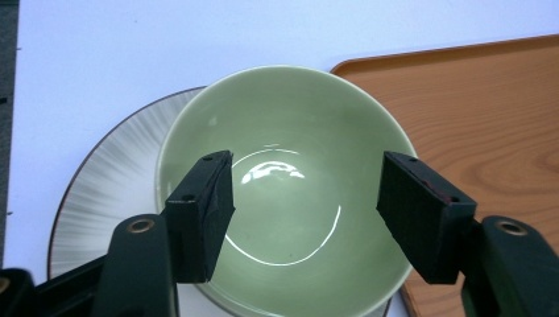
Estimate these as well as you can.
**Question:** Give the depth of the surface at x=481, y=105 relative to the camera. Report lengths in centimeters. Answer in a sentence.
**Answer:** The camera is separated from the surface at x=481, y=105 by 25.5 cm.

**Question:** What depth would a depth sensor at the camera report for the surface at x=450, y=46? Report lengths in centimeters. Answer in a sentence.
**Answer:** Seen from the camera, the surface at x=450, y=46 lies at a depth of 28.3 cm.

**Question:** Identify the one closer to the camera: the surface at x=191, y=177 or the surface at x=191, y=31. Answer in a sentence.
**Answer:** Between the surface at x=191, y=177 and the surface at x=191, y=31, the one more in the foreground is the surface at x=191, y=177.

**Question:** camera to the surface at x=531, y=69 longer than camera to the surface at x=317, y=175?
**Answer:** Yep.

**Question:** Could you check if the surface at x=454, y=182 is closer to the camera than 10 cm?
**Answer:** Nope.

**Question:** dist the surface at x=191, y=177 to the surface at x=531, y=69? Report lengths in centimeters. Answer in a sentence.
**Answer:** Taking depth into account, the surface at x=191, y=177 and the surface at x=531, y=69 are 36.2 cm apart.

**Question:** Not the pixel distance, the real one: how far is the surface at x=481, y=105 from the surface at x=191, y=31? Report lengths in centimeters. Answer in a sentence.
**Answer:** The direct distance between the surface at x=481, y=105 and the surface at x=191, y=31 works out to 26.2 cm.

